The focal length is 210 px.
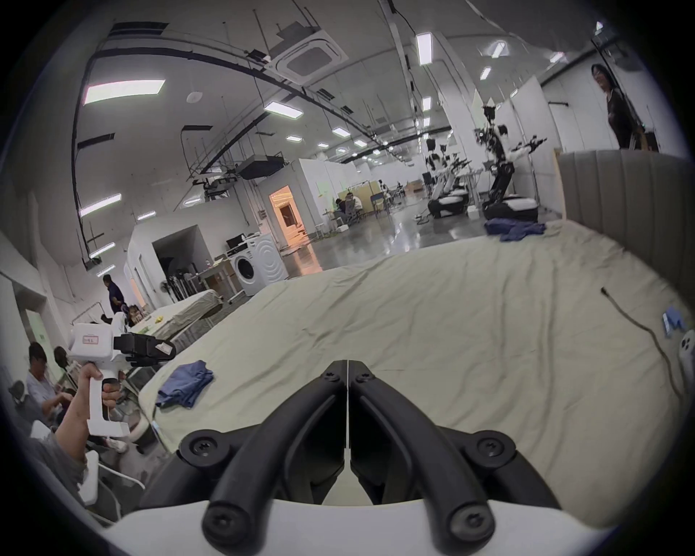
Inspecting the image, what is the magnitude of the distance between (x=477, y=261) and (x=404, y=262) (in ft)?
1.120

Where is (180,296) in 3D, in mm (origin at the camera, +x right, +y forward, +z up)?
(-5179, 4996, -560)

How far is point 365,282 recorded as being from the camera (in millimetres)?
875

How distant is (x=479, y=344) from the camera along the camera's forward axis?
352mm

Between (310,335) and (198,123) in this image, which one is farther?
(198,123)

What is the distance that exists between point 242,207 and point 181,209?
8.434 feet

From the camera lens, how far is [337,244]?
16.440ft

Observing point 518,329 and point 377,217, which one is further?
point 377,217

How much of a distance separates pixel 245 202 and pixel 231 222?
3.347 ft

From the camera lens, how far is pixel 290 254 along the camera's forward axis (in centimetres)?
628.8

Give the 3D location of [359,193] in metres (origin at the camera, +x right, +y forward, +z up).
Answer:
(0.432, 6.909, 3.032)

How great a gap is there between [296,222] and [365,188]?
2.991m

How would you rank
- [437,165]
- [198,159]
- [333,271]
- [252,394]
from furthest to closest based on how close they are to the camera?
[198,159]
[437,165]
[333,271]
[252,394]

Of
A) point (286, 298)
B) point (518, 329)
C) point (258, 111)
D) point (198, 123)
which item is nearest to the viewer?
point (518, 329)

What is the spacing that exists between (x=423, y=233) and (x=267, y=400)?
3.356 metres

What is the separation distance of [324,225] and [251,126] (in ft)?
13.715

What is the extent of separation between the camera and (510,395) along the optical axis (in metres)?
0.224

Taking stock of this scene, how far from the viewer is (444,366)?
1.127ft

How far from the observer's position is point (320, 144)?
7247 mm

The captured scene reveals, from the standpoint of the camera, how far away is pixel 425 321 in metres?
0.492

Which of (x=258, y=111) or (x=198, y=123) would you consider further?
(x=258, y=111)

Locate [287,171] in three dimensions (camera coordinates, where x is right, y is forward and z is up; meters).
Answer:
(-2.266, 6.931, 4.043)

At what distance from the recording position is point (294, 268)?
14.095ft
